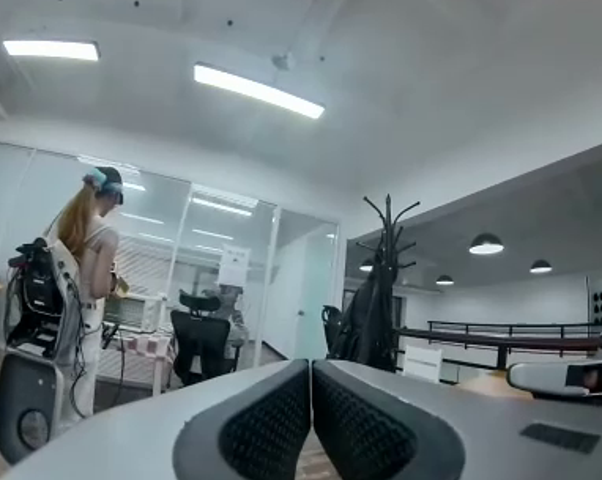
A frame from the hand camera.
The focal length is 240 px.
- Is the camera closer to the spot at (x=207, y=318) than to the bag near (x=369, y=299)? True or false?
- False
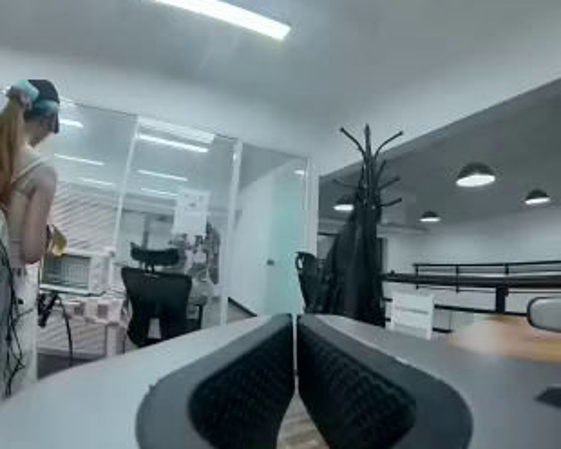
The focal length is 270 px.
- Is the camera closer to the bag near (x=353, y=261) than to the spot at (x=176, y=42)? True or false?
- True
